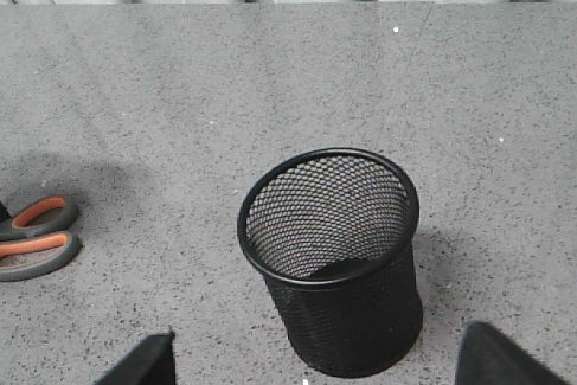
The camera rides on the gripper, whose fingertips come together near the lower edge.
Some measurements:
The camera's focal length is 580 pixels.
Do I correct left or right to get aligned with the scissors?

left

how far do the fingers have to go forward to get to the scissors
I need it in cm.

30.2 cm

